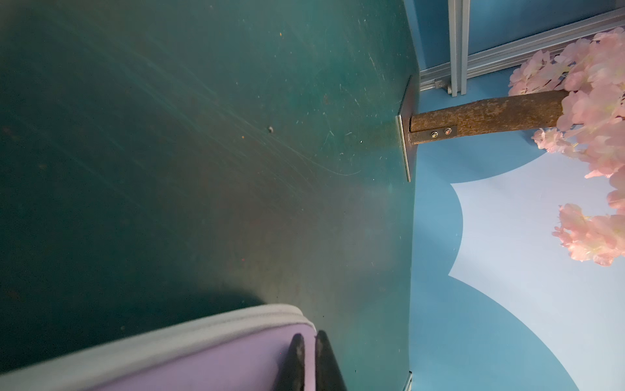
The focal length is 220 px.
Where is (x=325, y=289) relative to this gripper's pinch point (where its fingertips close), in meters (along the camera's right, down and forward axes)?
(0.011, 0.003, 0.059)

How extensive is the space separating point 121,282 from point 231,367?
4.1cm

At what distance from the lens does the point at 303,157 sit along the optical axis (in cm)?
13.1

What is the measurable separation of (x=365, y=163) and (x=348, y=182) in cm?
4.6

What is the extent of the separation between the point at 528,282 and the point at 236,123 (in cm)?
62.4

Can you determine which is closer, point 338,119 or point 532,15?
point 338,119

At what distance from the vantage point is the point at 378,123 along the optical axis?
0.251 metres

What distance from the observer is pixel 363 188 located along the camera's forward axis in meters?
0.218

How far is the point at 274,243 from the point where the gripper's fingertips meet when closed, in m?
0.042

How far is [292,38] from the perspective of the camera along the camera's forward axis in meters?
0.117

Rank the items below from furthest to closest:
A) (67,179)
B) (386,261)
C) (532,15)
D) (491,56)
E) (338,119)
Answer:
1. (491,56)
2. (532,15)
3. (386,261)
4. (338,119)
5. (67,179)

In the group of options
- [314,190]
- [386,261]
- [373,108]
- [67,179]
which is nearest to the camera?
[67,179]

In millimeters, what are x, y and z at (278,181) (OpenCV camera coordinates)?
(-16, -13, 113)

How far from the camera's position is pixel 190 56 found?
7.4 cm

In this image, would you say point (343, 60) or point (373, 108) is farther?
point (373, 108)

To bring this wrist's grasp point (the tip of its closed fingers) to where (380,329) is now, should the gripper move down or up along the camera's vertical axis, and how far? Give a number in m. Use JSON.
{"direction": "down", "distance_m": 0.095}

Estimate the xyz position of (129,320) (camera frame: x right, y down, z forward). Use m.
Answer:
(-0.052, 0.030, 0.063)

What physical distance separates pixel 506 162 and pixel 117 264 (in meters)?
0.646

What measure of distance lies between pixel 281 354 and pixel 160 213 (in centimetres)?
6.3

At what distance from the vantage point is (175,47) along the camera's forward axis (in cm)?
7.0

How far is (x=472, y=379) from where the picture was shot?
0.480 meters

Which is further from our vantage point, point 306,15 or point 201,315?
point 306,15

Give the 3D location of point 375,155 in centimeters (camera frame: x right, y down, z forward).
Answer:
(7.6, -5.6, 24.8)

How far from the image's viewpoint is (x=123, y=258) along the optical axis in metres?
0.061

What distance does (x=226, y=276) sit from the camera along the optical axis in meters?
0.090

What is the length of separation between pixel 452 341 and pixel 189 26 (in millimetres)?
660

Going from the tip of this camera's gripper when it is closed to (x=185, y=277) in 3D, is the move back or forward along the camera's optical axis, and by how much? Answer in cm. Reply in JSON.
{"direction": "back", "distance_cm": 1.9}
